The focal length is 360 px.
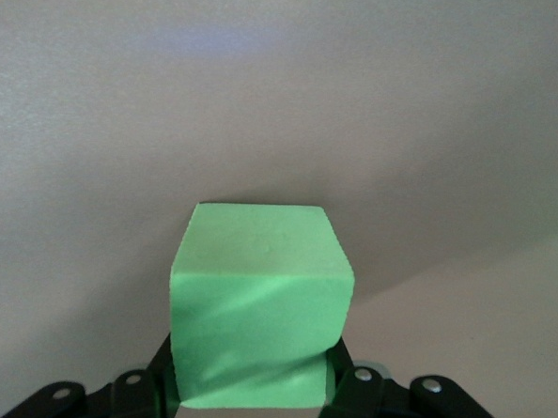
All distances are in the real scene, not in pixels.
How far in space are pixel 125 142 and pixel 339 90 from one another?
92 millimetres

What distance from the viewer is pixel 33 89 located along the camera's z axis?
13.9 centimetres

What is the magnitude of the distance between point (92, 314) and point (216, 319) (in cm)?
9.2

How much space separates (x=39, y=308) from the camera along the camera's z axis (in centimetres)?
17.5

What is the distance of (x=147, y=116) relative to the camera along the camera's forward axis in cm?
14.7

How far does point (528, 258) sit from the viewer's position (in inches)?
7.67

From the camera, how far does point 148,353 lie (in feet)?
0.628

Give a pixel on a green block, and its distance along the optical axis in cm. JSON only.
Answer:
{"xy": [260, 299], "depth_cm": 12.1}

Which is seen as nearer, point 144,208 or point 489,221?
point 144,208

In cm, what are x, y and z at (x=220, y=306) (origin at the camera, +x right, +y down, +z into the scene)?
(-1.9, 3.2, 12.1)

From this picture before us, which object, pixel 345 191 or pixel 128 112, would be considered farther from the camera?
pixel 345 191

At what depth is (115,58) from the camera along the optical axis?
138 mm

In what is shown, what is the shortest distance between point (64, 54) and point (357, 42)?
114 mm

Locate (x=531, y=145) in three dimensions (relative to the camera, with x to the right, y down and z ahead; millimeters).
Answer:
(120, -30, 170)

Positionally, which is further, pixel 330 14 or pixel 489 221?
pixel 489 221

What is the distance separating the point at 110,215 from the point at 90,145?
1.26 inches

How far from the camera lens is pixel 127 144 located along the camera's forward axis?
0.494 ft

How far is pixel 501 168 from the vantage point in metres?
0.173
